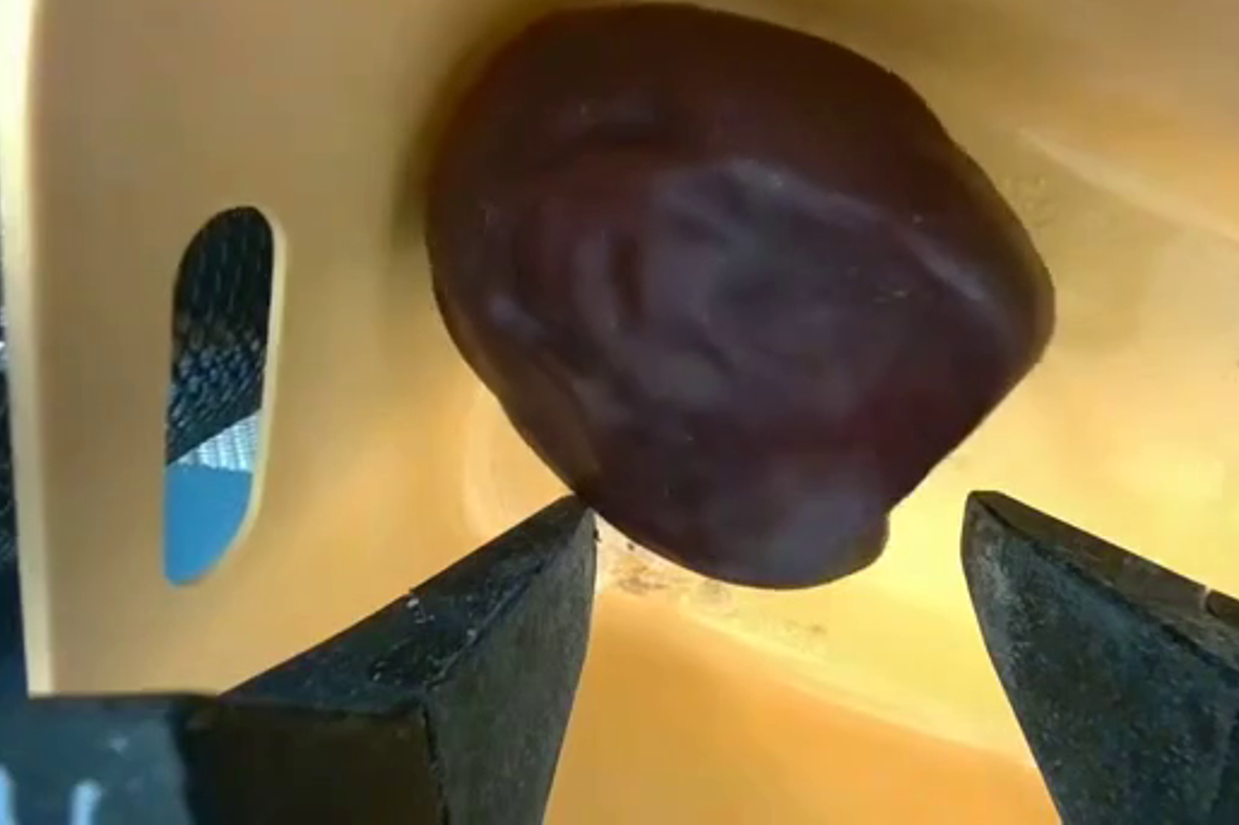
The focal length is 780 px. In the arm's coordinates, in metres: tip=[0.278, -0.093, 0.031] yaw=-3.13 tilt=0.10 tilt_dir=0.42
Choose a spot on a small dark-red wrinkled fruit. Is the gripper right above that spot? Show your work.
Small dark-red wrinkled fruit: pixel (730, 285)
Where the gripper would land: (794, 535)
Offset right in the picture ≈ -0.008 m
Offset up in the picture ≈ 0.038 m
Picture right, in the arm's axes = (cos(yaw), sin(yaw)) = (cos(-3.13), sin(-3.13)) = (-1.000, -0.012)
Picture up, in the arm's axes = (-sin(yaw), cos(yaw)) = (0.012, -1.000)
Move = offset right * picture right + offset up * picture up = -0.008 * (-1.000, -0.012) + 0.038 * (0.012, -1.000) = (0.008, -0.038) m
Target = tip + move = (0.278, -0.093) + (0.008, -0.038) = (0.286, -0.131) m
Length of the move = sqrt(0.008^2 + (-0.038)^2) = 0.039 m
Lined up (within 0.02 m)? 0.039 >= 0.02, so no
